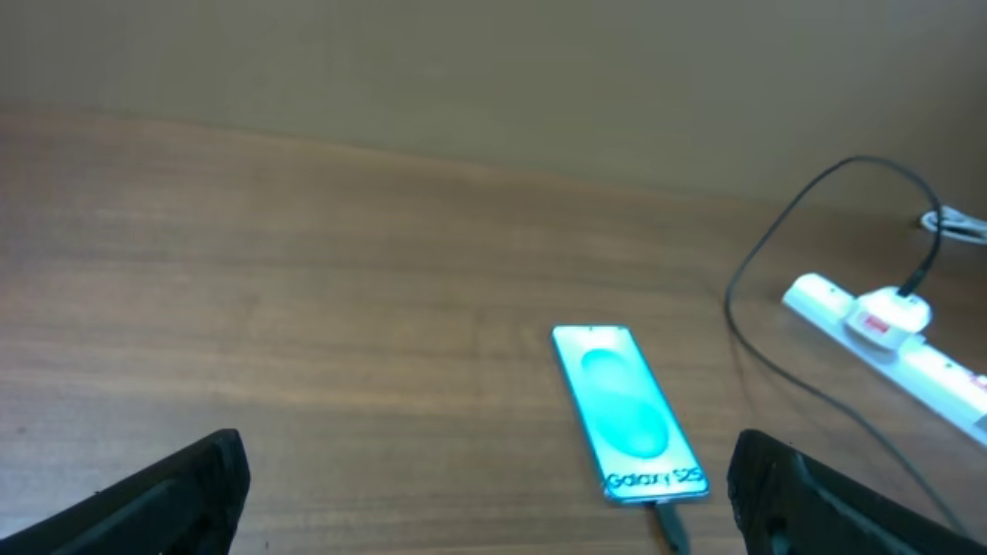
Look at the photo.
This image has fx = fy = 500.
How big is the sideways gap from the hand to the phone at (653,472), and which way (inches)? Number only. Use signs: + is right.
3.9
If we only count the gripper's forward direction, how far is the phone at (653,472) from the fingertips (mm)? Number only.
154
